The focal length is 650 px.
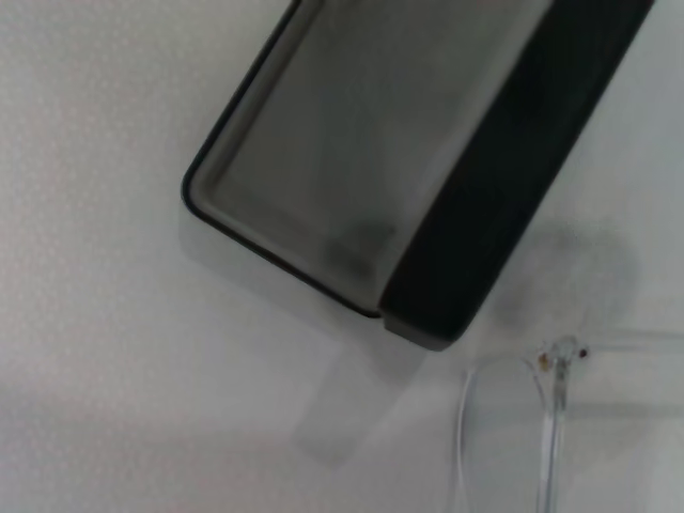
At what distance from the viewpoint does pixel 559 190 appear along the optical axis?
0.230 metres

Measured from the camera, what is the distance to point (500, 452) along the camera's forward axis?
0.226m

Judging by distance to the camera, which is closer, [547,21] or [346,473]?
[547,21]

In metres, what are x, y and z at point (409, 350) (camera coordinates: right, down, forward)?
(0.020, 0.030, 0.214)

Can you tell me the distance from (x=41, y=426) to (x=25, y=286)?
39 millimetres

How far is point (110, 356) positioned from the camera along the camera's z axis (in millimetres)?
184

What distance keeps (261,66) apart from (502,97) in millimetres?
85

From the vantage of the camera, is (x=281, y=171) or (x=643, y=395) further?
(x=643, y=395)

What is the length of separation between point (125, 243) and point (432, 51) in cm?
11.1

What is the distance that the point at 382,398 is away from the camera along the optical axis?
0.211 m

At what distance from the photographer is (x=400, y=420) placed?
21.4 centimetres

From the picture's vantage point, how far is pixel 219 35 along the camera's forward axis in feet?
0.620

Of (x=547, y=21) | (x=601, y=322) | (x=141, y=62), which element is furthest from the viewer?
(x=601, y=322)

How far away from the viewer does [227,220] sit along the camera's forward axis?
0.624ft

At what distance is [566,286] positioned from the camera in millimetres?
232

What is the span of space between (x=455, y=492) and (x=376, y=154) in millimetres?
117

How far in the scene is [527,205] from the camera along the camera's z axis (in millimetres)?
132

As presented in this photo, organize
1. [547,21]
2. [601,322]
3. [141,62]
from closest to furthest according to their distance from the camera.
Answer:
[547,21] < [141,62] < [601,322]

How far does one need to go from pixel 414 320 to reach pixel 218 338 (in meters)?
0.082

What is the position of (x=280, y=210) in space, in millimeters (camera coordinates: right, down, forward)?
(-21, -15, 194)

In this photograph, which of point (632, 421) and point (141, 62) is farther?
point (632, 421)

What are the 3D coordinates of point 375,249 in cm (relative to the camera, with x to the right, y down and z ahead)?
(0.8, -0.3, 20.4)

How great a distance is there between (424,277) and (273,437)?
3.73 inches
